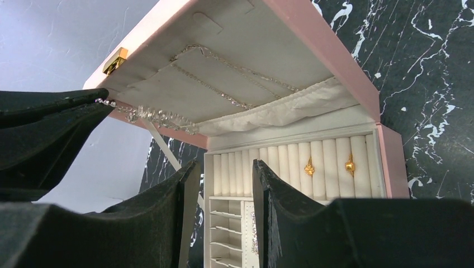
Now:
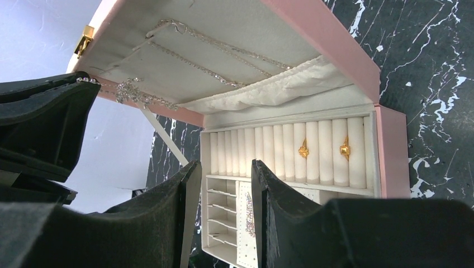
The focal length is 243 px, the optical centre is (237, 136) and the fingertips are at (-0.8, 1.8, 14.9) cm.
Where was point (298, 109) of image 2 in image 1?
[304, 129]
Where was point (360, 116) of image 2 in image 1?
[363, 135]
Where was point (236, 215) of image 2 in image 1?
[241, 236]
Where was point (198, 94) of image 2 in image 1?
[207, 116]
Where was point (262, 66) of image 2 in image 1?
[274, 88]
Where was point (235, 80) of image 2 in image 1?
[244, 101]
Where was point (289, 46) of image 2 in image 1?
[301, 69]
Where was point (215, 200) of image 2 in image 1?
[218, 222]
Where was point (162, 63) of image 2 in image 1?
[179, 85]
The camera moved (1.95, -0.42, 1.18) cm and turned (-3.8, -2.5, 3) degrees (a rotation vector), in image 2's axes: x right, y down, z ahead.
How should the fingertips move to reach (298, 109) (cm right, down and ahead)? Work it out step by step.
In image 1: (304, 129)
Lens distortion: small
Without the rotation = (304, 129) rotated by (3.8, 2.5, -3) degrees = (315, 109)
Shift in x = 315 - 298 = 17 px
Pixels from centre = 315 - 237 = 78 px
Depth = (focal length * move right - pixels from centre * move ahead) / shift = (243 * 1.95 - 78 * 1.18) / 17 = (473.85 - 92.04) / 17 = 381.81 / 17 = 22.5 cm
Right of the camera = (x - centre x) * depth / focal length = (298 - 237) * 22.5 / 243 = 5.6 cm
Down from the camera = (y - centre y) * depth / focal length = (109 - 136) * 22.5 / 243 = -2.5 cm
Offset = (right, down, depth) - fingertips = (5.6, -2.5, 22.5) - (-0.8, 1.8, 14.9) = (6.4, -4.3, 7.6) cm
Would the fingertips close on that exact spot? no
